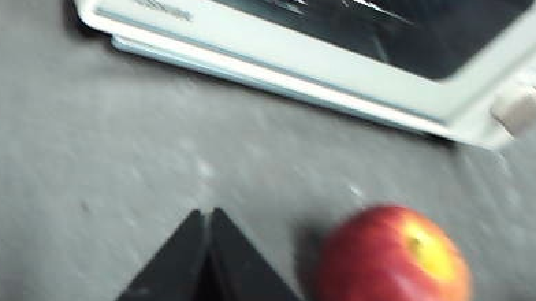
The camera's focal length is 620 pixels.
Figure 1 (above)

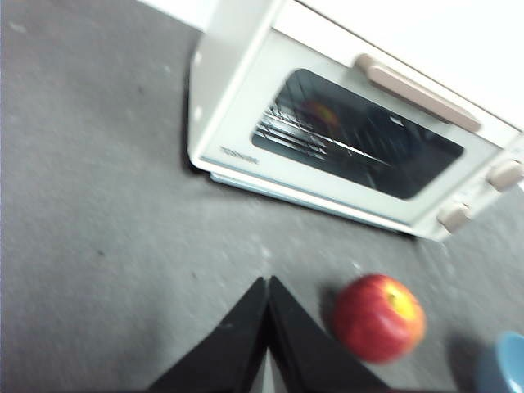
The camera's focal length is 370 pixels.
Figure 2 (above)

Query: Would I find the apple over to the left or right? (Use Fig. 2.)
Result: right
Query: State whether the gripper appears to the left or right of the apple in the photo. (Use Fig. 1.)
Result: left
